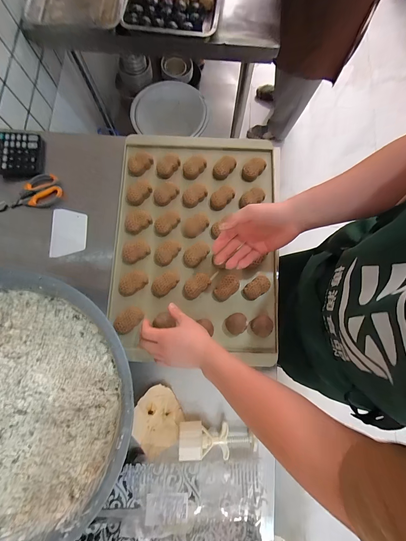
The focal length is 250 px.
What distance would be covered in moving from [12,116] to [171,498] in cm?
113.8

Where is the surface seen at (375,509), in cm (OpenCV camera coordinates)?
(13.9, 19.3, 19.9)

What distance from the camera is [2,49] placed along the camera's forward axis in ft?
2.474

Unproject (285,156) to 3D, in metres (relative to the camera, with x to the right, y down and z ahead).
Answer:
(0.554, -0.764, 1.668)

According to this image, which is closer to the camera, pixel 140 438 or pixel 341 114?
pixel 140 438

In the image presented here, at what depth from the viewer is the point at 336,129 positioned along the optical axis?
1670mm

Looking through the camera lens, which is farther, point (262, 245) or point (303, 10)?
point (303, 10)

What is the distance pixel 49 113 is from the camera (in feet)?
3.187

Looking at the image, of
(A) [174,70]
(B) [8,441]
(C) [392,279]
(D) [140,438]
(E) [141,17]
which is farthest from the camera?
(A) [174,70]

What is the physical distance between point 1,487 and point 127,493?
22.9 cm

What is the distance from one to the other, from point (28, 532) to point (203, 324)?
18.99 inches

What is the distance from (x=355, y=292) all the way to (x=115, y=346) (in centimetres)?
40.7

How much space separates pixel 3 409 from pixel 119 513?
0.982 feet

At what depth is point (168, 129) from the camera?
4.793ft

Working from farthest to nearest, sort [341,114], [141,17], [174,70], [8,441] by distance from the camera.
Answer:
[341,114] > [174,70] > [141,17] > [8,441]

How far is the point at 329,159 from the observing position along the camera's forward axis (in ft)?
5.638

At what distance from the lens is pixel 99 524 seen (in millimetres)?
489

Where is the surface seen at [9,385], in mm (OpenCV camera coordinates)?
(-368, 219, 483)

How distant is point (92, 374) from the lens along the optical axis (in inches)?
19.85

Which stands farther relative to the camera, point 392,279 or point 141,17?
point 141,17

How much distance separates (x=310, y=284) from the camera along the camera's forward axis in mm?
510

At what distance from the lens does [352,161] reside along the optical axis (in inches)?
66.97

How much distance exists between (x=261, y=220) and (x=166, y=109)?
1.260 metres
